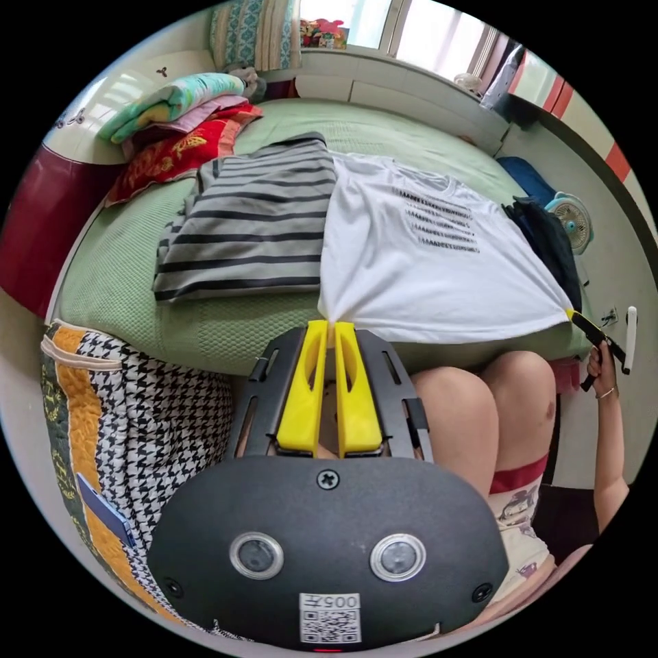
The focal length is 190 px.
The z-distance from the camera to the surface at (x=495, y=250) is 411 mm.
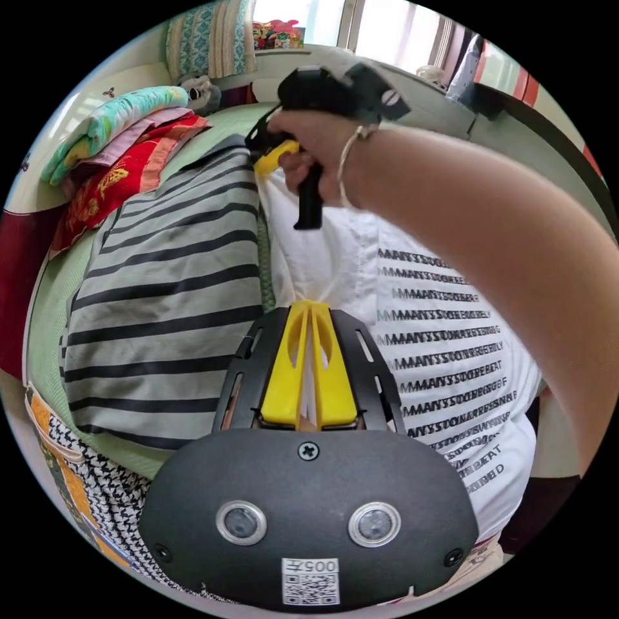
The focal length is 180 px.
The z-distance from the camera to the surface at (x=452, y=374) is 204 mm.
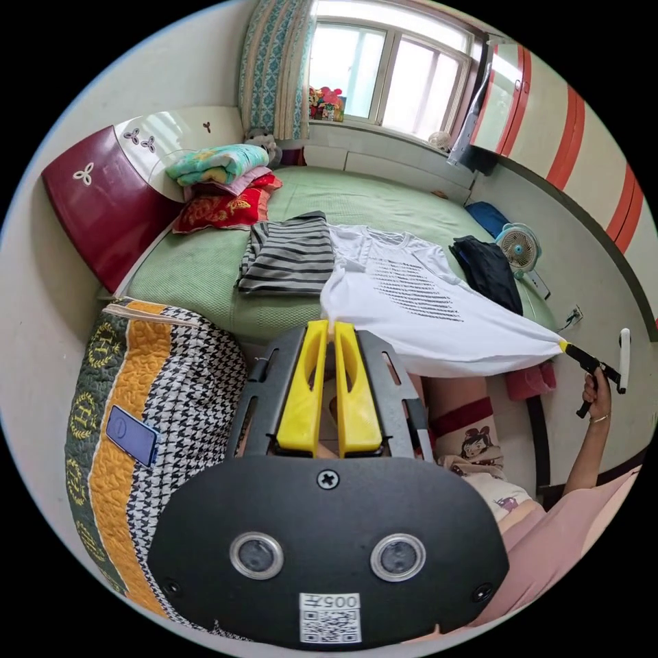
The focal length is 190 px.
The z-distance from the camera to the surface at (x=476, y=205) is 1573 mm.
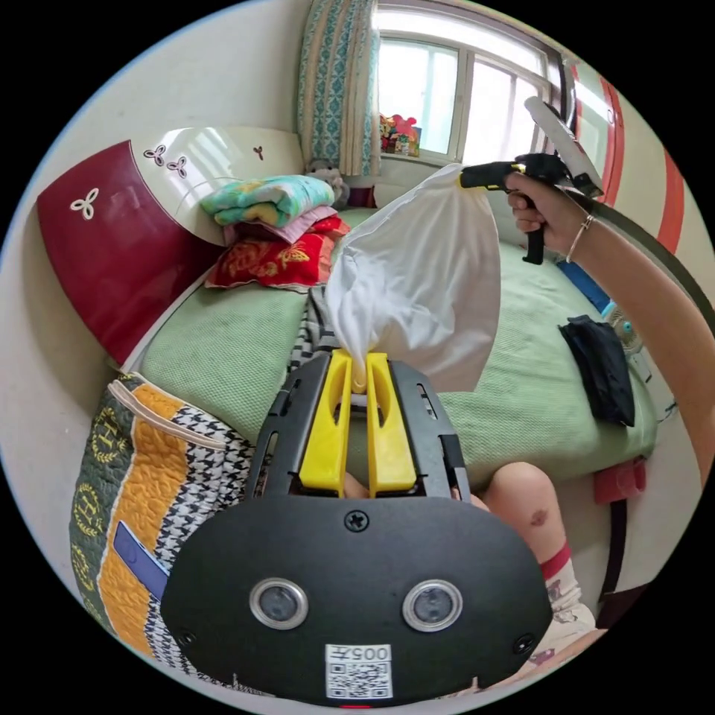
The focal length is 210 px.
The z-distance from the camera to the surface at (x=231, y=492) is 371 mm.
